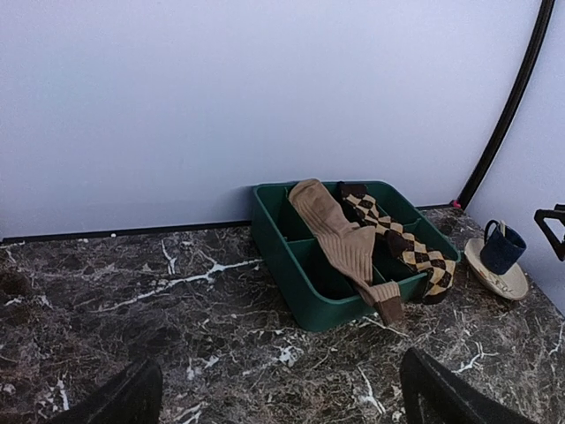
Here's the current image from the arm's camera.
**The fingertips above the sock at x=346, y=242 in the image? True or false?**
False

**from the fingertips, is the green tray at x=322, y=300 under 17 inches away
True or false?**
True

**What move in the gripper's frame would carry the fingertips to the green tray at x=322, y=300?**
4.8 centimeters to the right; 12.9 centimeters down; 19.0 centimeters forward

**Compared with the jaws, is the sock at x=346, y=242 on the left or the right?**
Right

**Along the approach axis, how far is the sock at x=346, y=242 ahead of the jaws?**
30.5 centimeters

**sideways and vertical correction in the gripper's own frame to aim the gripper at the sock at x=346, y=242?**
9.7 centimeters to the right; 12.2 centimeters down

